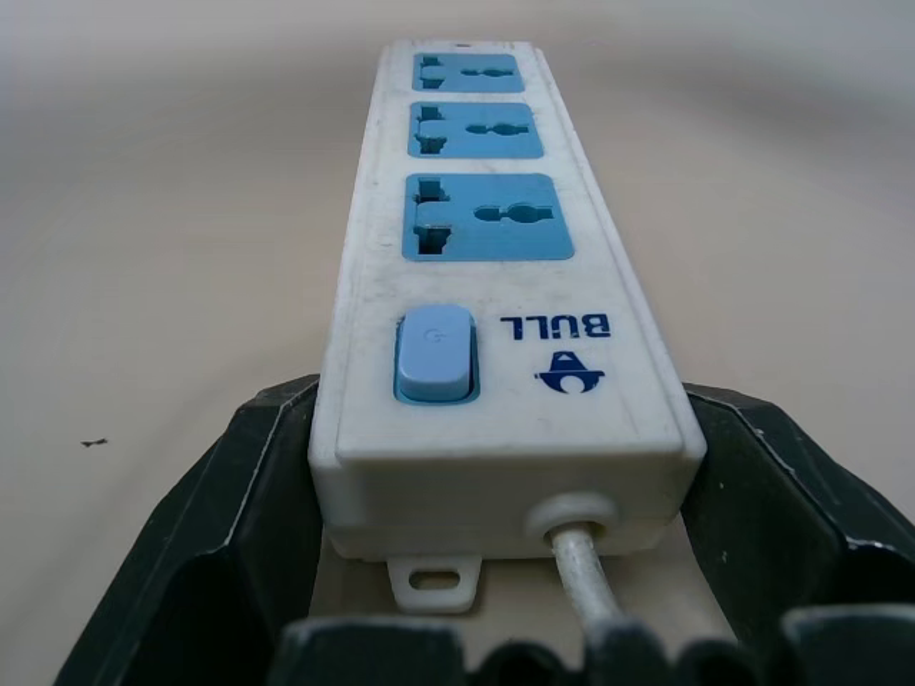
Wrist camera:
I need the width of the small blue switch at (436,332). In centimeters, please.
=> I'd put it at 1.0 cm.
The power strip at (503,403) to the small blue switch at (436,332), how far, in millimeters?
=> roughly 14 mm
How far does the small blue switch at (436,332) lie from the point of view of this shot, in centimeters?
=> Maybe 8.0 cm.
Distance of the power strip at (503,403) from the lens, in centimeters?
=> Looks like 7.6 cm.
